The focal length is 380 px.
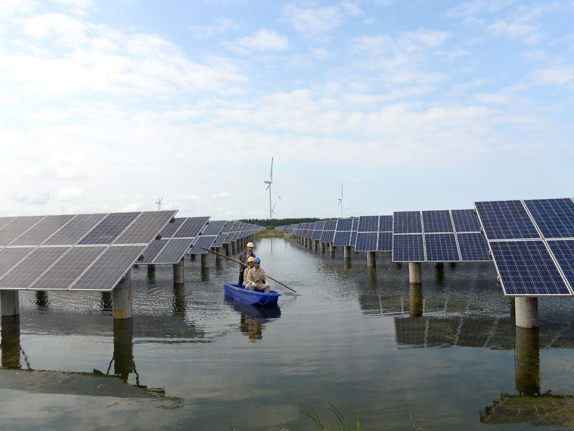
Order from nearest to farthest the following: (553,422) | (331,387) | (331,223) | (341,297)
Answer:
(553,422) < (331,387) < (341,297) < (331,223)

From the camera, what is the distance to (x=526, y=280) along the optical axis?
39.3 ft

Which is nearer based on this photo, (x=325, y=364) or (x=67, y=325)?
(x=325, y=364)

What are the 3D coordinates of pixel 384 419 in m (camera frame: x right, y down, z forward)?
(1.90, 3.98, 7.41)

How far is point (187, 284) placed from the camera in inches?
998

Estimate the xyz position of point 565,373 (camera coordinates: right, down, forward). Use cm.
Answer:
(681, 388, 912)

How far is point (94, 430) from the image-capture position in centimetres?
752

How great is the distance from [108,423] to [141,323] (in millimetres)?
8049

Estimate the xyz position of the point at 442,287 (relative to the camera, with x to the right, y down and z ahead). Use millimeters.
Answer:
(8886, 4101, 21563)

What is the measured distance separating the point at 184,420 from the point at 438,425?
495 cm

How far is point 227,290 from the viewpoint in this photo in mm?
20602

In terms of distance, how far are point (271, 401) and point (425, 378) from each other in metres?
3.81

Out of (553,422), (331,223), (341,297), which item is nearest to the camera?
(553,422)

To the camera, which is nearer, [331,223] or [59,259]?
[59,259]

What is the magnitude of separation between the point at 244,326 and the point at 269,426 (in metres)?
7.39

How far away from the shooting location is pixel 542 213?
15.8 meters

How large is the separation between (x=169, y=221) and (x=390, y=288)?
42.1 feet

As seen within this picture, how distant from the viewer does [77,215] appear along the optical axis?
21.2 m

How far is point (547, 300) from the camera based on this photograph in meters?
16.8

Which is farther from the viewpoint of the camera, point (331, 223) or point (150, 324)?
point (331, 223)

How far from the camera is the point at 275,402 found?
8302mm

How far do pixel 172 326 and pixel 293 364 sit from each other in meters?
6.50

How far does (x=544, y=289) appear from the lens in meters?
11.6
